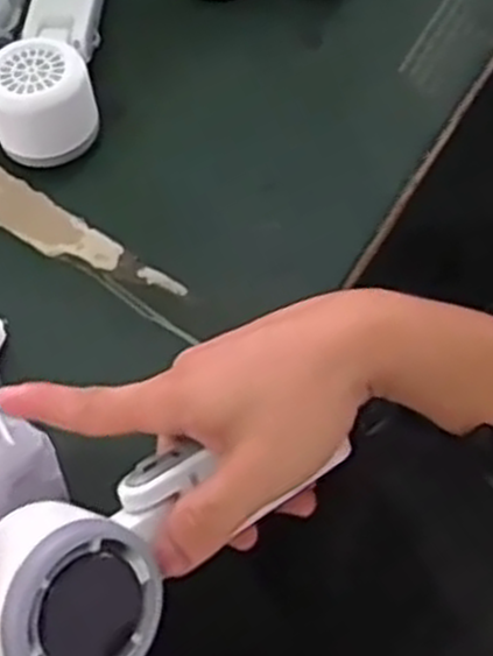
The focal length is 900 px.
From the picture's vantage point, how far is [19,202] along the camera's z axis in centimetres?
52.5

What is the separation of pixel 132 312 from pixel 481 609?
0.982 ft

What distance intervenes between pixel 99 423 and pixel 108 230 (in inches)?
6.33

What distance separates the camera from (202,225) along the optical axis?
0.513m

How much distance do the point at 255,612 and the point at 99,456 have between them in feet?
0.982

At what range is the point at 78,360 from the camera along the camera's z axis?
19.49 inches

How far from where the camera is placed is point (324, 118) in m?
0.532

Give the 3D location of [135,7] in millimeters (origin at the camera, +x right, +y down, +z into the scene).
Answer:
(-73, -208, 564)

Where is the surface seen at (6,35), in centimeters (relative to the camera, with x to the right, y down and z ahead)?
(-14.3, -17.2, 51.7)

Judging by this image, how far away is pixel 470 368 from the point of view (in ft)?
1.264

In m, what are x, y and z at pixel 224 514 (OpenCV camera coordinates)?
(-0.008, 0.068, 0.367)

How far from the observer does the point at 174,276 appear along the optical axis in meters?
0.505

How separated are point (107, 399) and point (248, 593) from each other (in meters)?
0.334

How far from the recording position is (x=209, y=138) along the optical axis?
0.535 meters

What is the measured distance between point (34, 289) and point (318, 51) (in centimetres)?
22.3

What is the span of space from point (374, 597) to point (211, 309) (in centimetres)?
25.6

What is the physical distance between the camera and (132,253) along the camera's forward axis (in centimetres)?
51.2

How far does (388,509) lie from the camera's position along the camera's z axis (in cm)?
63.9
